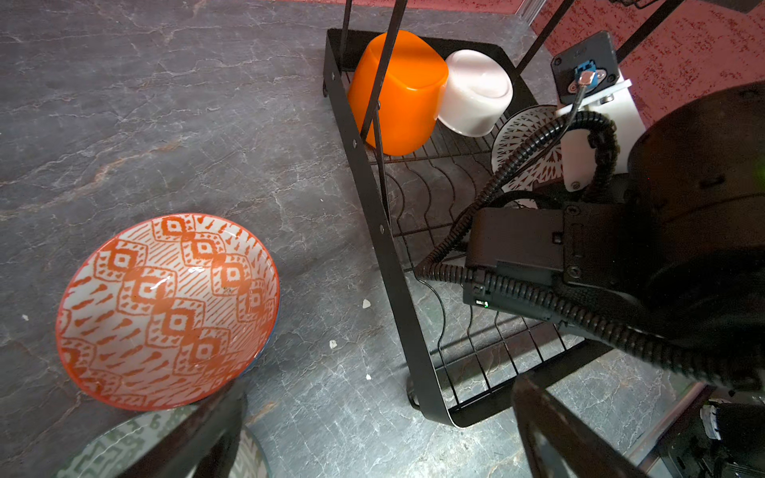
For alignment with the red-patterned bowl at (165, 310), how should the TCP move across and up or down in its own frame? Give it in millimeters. left: 161 mm and down: 51 mm
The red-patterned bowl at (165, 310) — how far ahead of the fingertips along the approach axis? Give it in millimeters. 101 mm
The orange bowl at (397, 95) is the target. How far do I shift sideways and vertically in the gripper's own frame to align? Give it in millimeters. right: 22 mm and up: 86 mm
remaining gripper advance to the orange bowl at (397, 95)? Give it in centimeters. 24.2 cm
